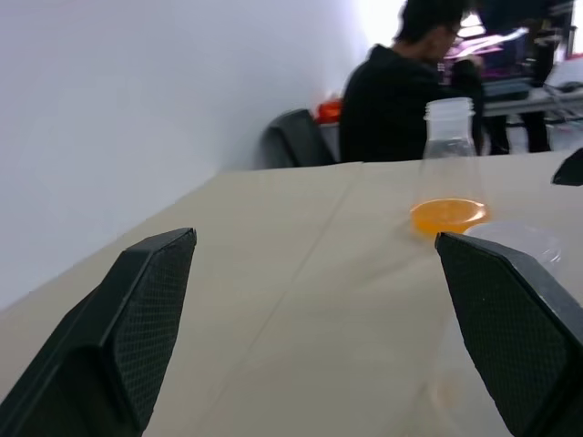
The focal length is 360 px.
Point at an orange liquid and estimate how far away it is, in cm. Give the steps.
Pixel: (442, 214)
Edges: (412, 218), (488, 213)
Size in pixels = √((488 - 412)² + (218 - 213)²) = 76 px
True size ≈ 8.6 cm
Depth = focal length · true size / size in pixels = 360 · 8.6 / 76 = 40.7 cm
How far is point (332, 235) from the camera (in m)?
0.532
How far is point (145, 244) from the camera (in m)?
0.081
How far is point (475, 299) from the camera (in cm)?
8.3
